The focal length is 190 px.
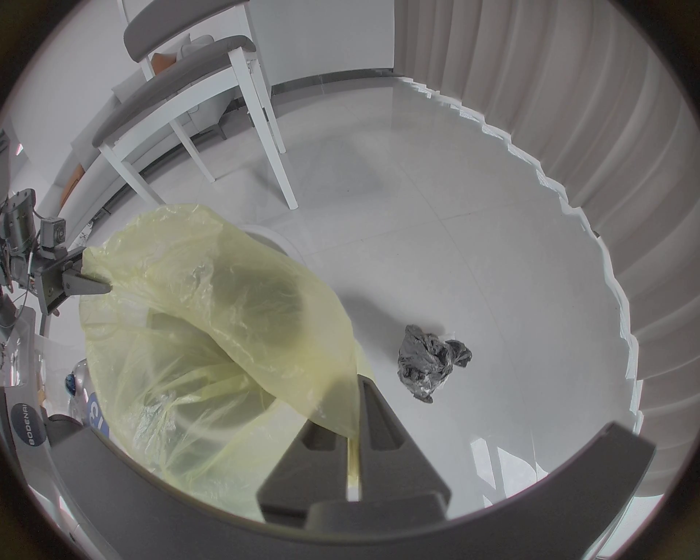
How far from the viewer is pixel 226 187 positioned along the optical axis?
622mm

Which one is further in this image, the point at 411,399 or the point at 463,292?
the point at 463,292

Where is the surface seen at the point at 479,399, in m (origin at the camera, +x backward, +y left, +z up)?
(-0.301, -0.264, -0.245)

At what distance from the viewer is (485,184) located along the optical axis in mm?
536

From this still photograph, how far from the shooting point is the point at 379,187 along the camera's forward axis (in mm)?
543

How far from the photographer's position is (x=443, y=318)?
377 mm

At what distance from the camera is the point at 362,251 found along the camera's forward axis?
0.456m

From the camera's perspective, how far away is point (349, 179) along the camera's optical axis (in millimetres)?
567

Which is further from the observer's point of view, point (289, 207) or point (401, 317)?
point (289, 207)

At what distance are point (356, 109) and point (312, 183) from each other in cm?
69.9

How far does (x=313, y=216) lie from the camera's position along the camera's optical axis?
51.2 centimetres

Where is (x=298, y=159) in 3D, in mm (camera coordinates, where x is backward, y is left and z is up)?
(-641, 199, 463)

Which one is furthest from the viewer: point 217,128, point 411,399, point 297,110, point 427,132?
point 297,110

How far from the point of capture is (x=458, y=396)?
31.0 cm

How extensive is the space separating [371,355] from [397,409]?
0.119 meters

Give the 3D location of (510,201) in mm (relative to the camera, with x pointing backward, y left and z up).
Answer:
(-502, -551, 272)

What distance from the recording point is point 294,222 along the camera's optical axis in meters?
0.509

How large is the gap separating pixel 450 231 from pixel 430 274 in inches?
5.88

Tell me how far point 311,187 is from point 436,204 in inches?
15.37

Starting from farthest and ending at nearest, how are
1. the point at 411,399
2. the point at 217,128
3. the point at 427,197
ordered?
the point at 217,128 > the point at 427,197 > the point at 411,399

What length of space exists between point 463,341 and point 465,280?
14.4cm

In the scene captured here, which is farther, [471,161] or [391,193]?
[471,161]

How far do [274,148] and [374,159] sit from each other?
383 millimetres
